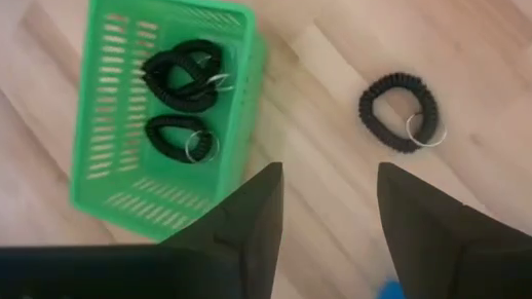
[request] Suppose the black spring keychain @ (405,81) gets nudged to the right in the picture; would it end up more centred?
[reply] No.
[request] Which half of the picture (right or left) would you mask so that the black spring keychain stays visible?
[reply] Left.
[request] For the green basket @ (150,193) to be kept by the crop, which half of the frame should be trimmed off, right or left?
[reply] Right.
